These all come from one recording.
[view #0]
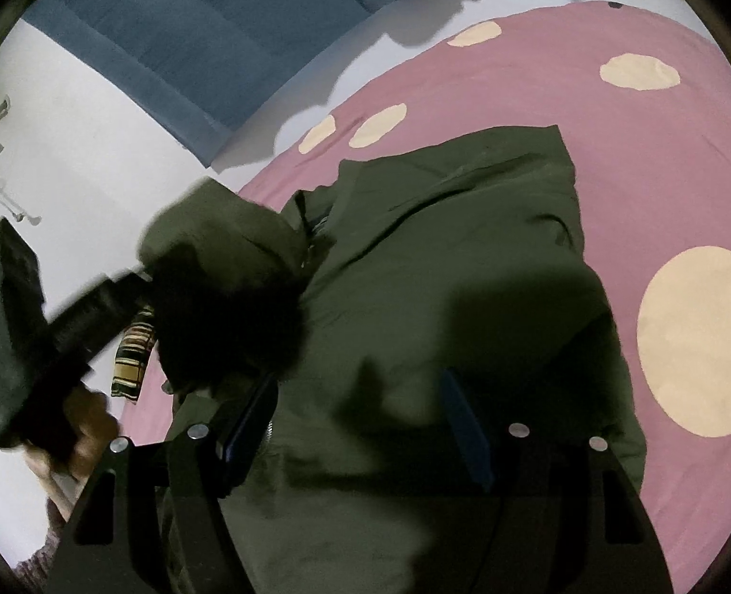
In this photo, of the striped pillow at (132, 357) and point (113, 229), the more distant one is point (113, 229).
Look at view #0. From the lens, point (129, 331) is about 74.1 cm away.
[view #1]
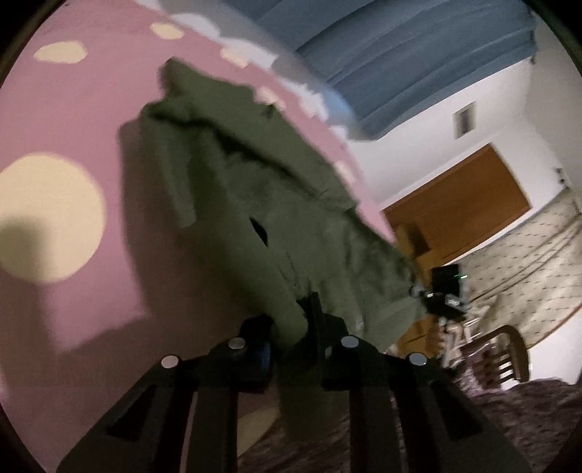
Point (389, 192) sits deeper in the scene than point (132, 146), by 203.8 cm.
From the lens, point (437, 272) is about 40.1 cm away.
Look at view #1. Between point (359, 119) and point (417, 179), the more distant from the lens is point (417, 179).
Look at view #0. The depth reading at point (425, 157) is 25.0 cm.
